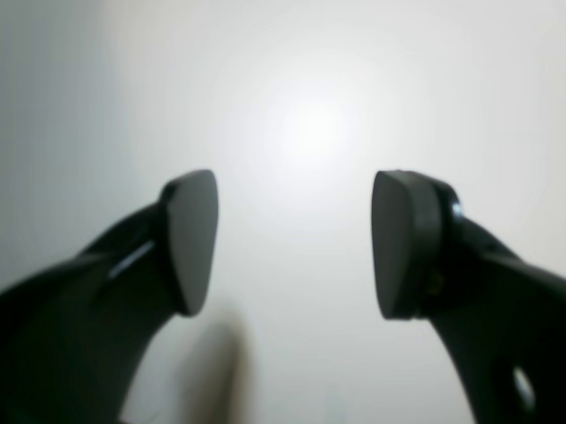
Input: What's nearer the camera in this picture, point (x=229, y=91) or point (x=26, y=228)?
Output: point (x=26, y=228)
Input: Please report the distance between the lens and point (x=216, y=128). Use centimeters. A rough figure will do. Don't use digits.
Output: twenty-four centimetres
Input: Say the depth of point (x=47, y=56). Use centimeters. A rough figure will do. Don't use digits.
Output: twenty-three centimetres
